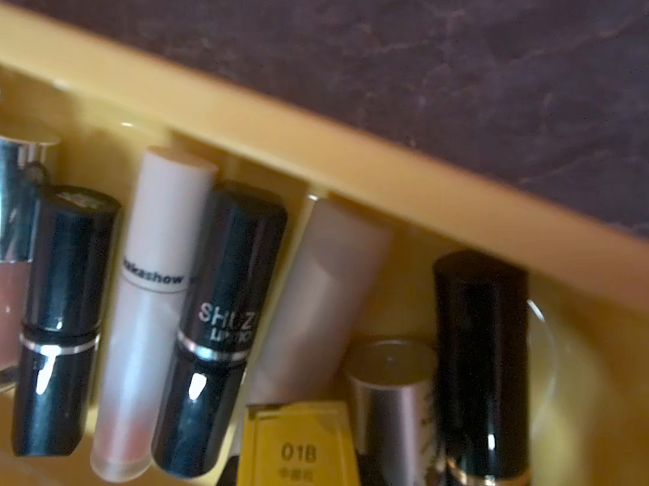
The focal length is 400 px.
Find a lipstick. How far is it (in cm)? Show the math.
Pixel: (481, 286)
Edge pixels: (440, 420), (527, 418)
Size in the image = √((527 - 440)² + (420 - 418)²) = 87 px
Actual size ≈ 1.9 cm
Depth = focal length × actual size / size in the image = 400 × 1.9 / 87 = 8.7 cm
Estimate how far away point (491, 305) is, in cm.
8.6
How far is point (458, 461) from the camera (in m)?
0.097
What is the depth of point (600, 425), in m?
0.096
